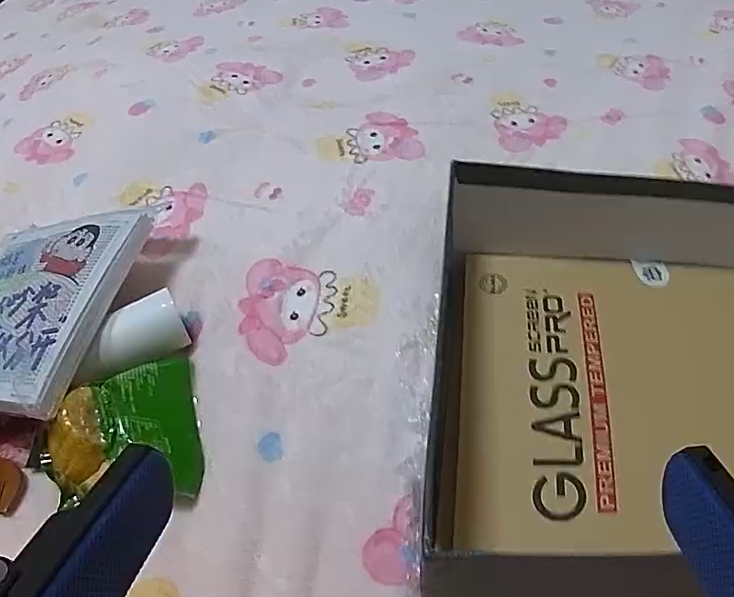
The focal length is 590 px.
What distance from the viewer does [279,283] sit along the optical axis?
412mm

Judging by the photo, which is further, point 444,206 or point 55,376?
point 444,206

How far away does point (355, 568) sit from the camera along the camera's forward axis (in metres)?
0.282

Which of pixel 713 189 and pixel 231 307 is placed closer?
pixel 713 189

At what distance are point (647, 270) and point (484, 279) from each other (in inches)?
4.54

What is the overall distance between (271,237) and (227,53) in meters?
0.345

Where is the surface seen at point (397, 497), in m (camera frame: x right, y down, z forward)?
(0.016, 0.108, 0.305)

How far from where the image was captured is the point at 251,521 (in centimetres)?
30.3

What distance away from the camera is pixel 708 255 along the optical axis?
1.175ft

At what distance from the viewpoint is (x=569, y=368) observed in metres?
0.322

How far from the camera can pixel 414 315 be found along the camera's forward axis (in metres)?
0.386

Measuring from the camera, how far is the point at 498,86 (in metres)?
0.583

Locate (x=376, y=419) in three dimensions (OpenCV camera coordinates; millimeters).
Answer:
(5, 70, 337)

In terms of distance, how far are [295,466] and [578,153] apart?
0.374 metres

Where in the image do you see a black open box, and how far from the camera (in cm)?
[643, 223], 35.3 cm

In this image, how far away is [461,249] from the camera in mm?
384

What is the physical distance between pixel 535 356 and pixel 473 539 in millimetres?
116

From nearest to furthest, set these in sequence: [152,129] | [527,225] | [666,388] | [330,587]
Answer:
[330,587] < [666,388] < [527,225] < [152,129]
